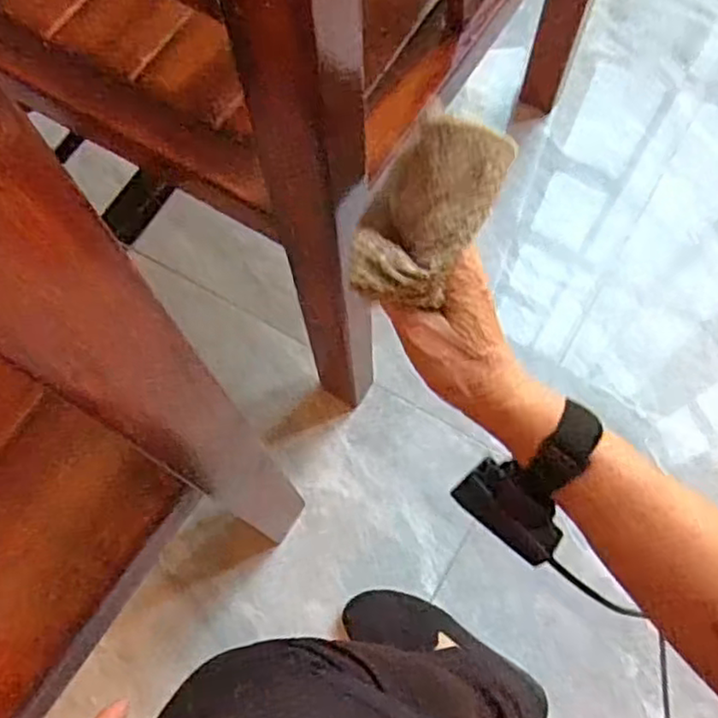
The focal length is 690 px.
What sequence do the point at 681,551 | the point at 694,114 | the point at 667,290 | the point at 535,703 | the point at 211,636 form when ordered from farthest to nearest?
the point at 694,114, the point at 667,290, the point at 211,636, the point at 535,703, the point at 681,551

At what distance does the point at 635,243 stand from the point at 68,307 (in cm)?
94.6

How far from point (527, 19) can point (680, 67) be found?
0.936ft

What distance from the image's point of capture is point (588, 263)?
1009mm

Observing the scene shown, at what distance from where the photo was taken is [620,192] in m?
1.064

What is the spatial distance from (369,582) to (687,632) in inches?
19.54

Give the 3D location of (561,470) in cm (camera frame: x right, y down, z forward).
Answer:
(11.8, 6.5, 39.4)

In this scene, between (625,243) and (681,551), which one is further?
(625,243)

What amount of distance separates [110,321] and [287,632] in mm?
625

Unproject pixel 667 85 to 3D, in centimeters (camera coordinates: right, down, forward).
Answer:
(49.4, -43.6, 110.9)

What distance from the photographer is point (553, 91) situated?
1.027m

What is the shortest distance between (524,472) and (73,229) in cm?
28.0

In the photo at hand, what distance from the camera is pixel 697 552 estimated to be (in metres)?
0.364

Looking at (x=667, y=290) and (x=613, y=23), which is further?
(x=613, y=23)

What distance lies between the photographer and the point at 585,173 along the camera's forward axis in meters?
1.078

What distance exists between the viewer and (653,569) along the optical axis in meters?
0.380

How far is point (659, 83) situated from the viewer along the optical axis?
1107mm

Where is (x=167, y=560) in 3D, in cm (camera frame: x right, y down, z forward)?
(-23.2, 24.5, 83.2)

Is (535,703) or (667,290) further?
(667,290)

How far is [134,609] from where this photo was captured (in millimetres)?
813

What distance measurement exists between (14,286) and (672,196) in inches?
40.97

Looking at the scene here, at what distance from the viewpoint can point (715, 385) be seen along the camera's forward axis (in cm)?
89.6

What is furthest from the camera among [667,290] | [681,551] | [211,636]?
[667,290]
